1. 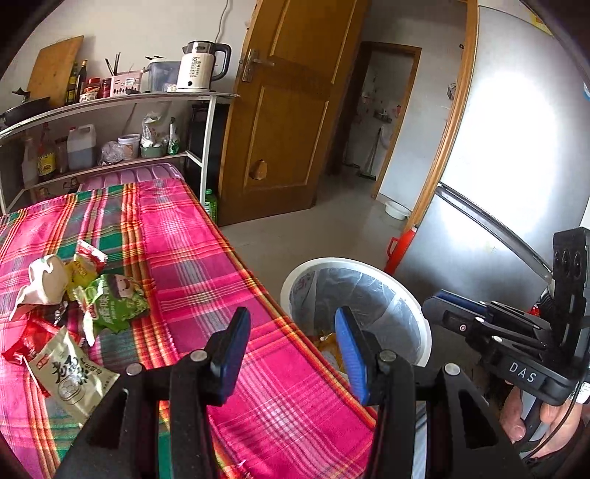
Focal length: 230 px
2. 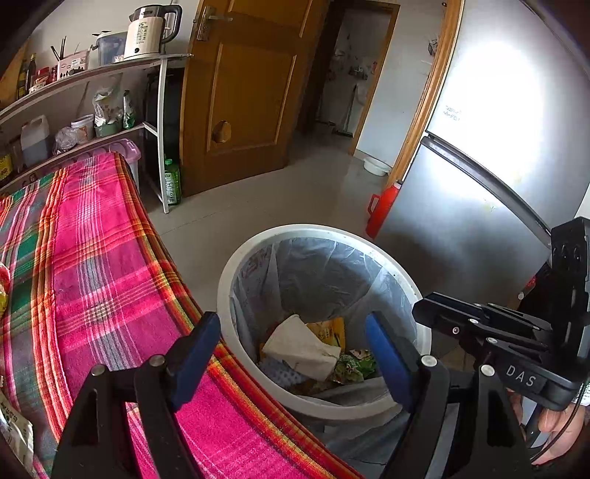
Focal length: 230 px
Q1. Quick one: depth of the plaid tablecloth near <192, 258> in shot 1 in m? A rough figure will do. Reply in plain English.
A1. The depth is 0.25 meters.

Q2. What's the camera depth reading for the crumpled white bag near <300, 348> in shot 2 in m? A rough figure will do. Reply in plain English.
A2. Roughly 0.25 meters.

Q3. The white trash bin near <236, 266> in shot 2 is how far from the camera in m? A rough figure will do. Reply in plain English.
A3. Somewhere near 0.23 meters.

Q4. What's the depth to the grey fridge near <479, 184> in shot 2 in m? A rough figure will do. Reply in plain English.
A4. Maybe 0.38 meters.

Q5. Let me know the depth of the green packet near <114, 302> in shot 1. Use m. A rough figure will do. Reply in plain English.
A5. Around 0.15 meters.

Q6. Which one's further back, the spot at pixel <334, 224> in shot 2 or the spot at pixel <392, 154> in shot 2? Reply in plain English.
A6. The spot at pixel <392, 154> in shot 2 is deeper.

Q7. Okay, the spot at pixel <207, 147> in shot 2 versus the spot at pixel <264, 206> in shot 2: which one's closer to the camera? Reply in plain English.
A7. Should be the spot at pixel <207, 147> in shot 2.

